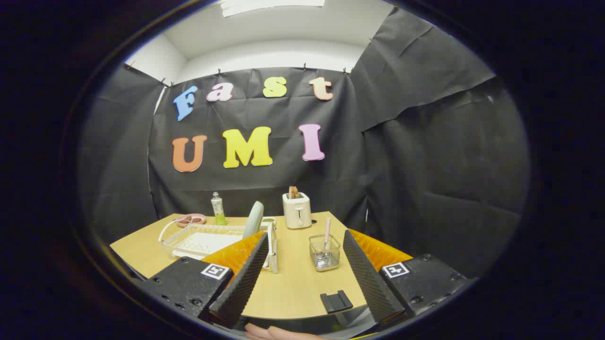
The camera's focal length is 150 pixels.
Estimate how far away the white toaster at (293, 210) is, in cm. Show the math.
True span ≈ 12.7 cm
Endpoints: (283, 211), (310, 209)
Span in the image = √((310 - 283)² + (211 - 209)²) = 27 px
Distance = focal length · true span / span in the image = 150 · 12.7 / 27 = 70.6 cm
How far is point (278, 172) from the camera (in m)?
1.039
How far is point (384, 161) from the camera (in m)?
0.873
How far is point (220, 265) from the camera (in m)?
0.071
